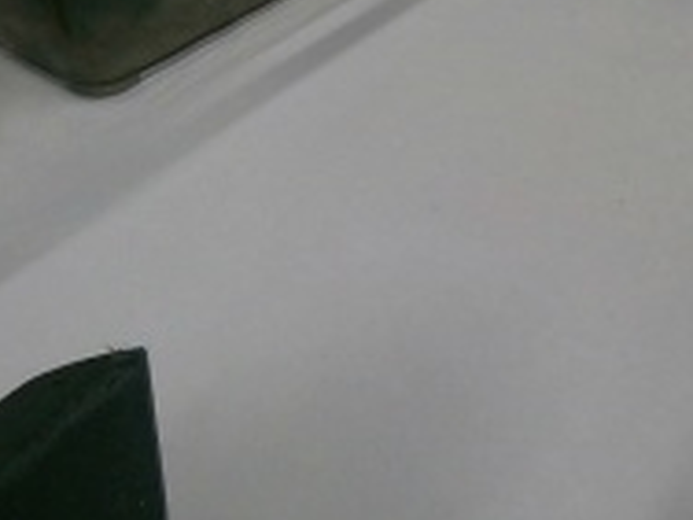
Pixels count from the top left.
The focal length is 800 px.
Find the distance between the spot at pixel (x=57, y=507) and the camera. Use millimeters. roughly 74 mm
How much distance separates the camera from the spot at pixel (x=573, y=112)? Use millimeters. roughly 223 mm
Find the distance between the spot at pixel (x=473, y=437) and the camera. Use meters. roughly 0.149 m
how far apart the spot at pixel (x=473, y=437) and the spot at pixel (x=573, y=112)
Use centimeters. roughly 11.3 cm
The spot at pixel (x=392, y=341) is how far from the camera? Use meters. roughly 0.166 m
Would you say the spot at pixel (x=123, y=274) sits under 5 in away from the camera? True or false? false
